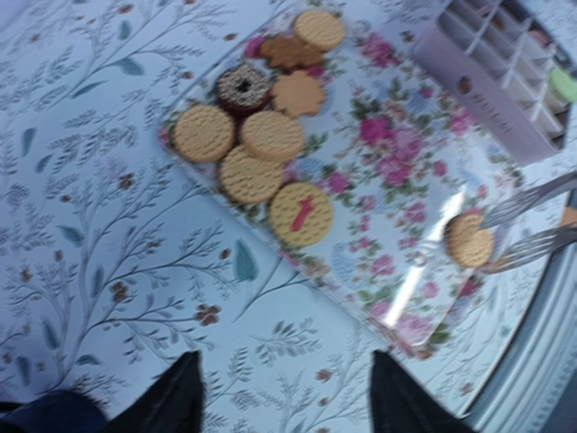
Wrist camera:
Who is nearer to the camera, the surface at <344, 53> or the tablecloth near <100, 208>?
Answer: tablecloth near <100, 208>
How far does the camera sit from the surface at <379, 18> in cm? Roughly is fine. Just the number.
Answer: 27
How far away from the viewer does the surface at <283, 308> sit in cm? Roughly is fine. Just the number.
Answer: 23
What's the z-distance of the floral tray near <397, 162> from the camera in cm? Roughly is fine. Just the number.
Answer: 25
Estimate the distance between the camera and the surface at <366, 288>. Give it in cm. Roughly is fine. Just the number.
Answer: 23
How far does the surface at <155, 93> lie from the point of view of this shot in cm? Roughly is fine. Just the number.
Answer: 24
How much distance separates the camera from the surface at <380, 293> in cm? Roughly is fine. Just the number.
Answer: 23
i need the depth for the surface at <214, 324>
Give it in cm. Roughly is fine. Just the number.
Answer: 22
